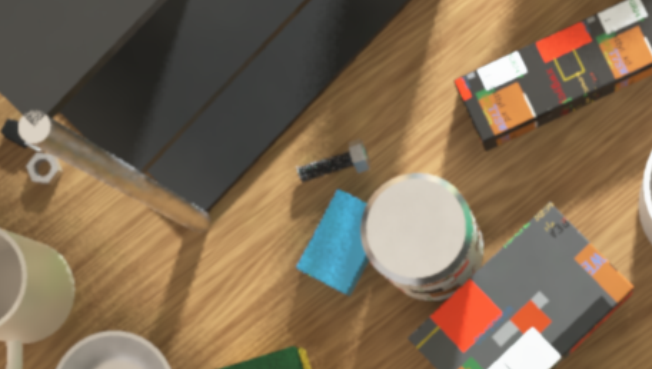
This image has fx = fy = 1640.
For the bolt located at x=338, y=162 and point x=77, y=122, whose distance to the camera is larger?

bolt located at x=338, y=162

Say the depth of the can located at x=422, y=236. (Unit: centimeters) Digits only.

94.8

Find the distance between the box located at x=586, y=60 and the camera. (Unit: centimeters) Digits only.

103.4

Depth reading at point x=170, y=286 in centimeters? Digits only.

109.1

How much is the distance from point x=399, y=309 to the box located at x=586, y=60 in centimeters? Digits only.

20.1

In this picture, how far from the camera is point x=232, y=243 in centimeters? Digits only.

108.9

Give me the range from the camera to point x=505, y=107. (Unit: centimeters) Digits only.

103.8

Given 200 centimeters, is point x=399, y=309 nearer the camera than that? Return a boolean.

true

